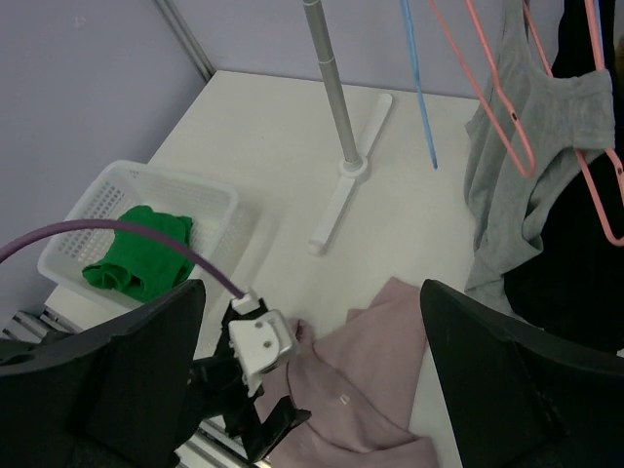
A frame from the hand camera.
The pink garment located at (354, 377) on the left side of the tool? (Y/N)
N
depth from camera for the pink garment located at (354, 377)
Use centimetres.
Close to 54 centimeters.
